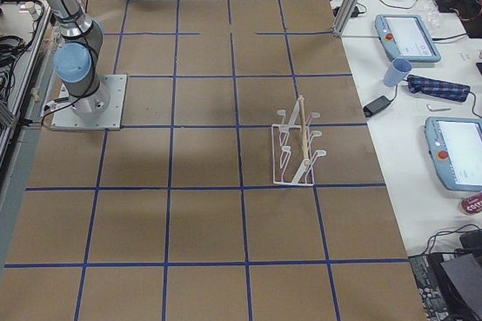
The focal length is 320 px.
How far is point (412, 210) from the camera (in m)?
1.096
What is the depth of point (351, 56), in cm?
144.8
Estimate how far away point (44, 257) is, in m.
0.953
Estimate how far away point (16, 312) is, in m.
0.883
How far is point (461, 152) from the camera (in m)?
1.170
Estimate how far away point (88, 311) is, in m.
0.886
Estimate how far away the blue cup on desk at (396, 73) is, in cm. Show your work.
Physical size: about 12.1 cm
Opposite edges: (388, 86), (405, 60)
Size in pixels = sqrt((405 - 388)^2 + (86 - 60)^2) = 31 px
Depth = focal length * physical size / size in pixels = 320 * 12.1 / 31 = 124.9 cm
